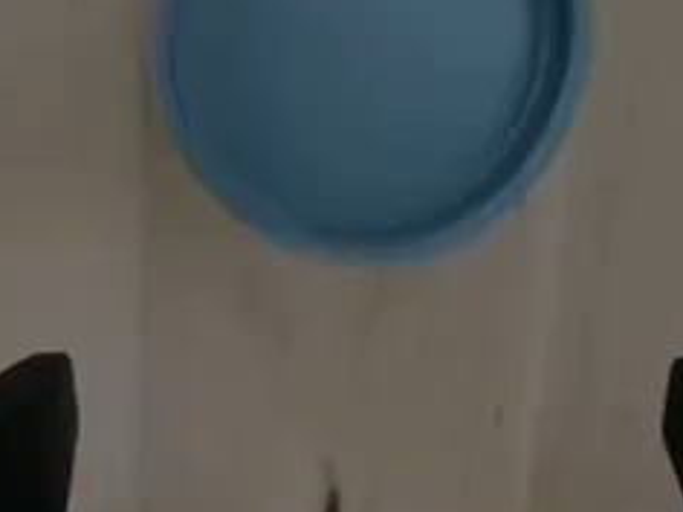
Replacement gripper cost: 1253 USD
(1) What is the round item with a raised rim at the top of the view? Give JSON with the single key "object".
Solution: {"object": "shallow dish or lid"}
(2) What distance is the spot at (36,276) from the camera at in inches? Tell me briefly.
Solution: Approximately 7.0 in.
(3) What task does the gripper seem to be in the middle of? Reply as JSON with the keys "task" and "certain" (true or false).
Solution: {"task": "possibly approaching or placing something near a round, rimmed object", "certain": false}
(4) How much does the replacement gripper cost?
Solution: 1253 USD
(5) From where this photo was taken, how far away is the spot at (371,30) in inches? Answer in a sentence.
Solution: I'd estimate 4.9 in.
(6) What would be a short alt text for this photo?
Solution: Blue round dish on a pale wood-like surface
